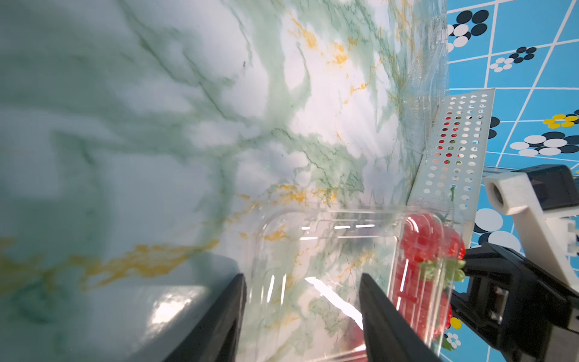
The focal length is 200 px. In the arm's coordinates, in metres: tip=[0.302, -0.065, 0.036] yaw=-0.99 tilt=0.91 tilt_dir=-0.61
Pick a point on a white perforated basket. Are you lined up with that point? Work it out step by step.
White perforated basket: pixel (454, 150)
Going straight down, the gripper lands at: (265, 264)
Error right in the picture ≈ 0.362 m
Error up in the picture ≈ 0.038 m
Picture right, in the arm's axes = (cos(yaw), sin(yaw)) = (cos(-0.99), sin(-0.99)) = (0.549, -0.836)
Picture up, in the arm's axes = (-sin(yaw), cos(yaw)) = (0.836, 0.549)
Move = error right × picture right + error up × picture up = 0.362 × (0.549, -0.836) + 0.038 × (0.836, 0.549) = (0.231, -0.282) m
Goal = tip + move = (0.302, -0.065) + (0.231, -0.282) = (0.533, -0.347) m
Length of the move = √(0.231² + (-0.282)²) = 0.365 m
Lined up (within 0.02 m)? 0.365 ≥ 0.02, so no
